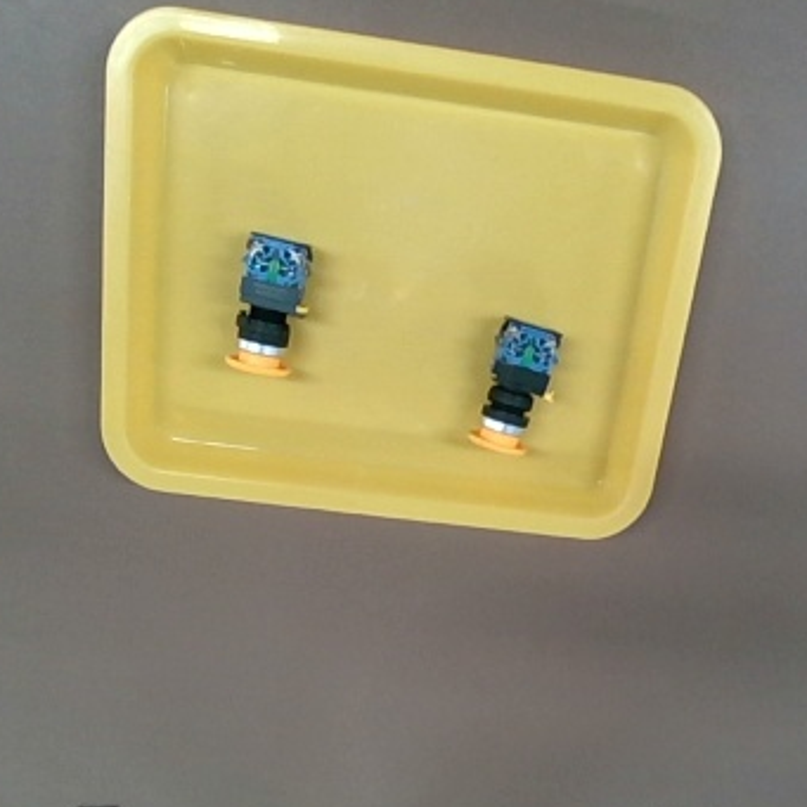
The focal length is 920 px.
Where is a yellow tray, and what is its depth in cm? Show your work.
Position in the image: (465, 190)
Edge pixels: (105, 240), (686, 323)
Size in the image = sqrt((686 - 105)^2 + (323 - 240)^2) = 587 px
Actual size: about 33.1 cm
Distance from the camera = focal length * actual size / size in the image = 920 * 33.1 / 587 = 51.9 cm
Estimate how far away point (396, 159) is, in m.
0.520
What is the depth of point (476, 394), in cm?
56.7
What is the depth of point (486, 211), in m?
0.532
